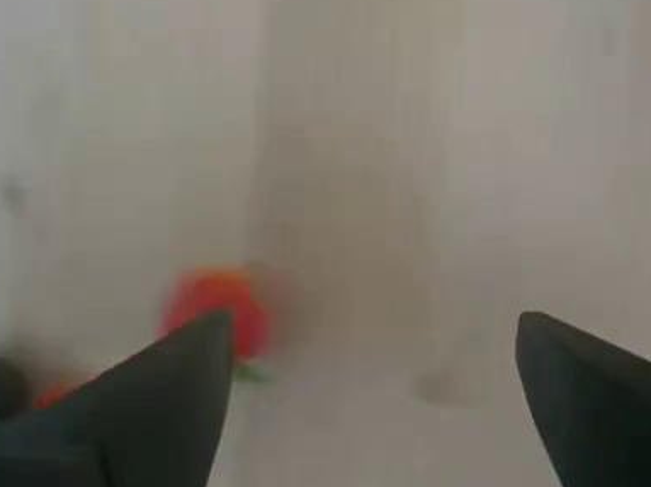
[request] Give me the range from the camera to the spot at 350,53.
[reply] 14.2cm
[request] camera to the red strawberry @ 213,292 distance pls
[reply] 14.4cm
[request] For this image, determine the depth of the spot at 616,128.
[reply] 13.9cm
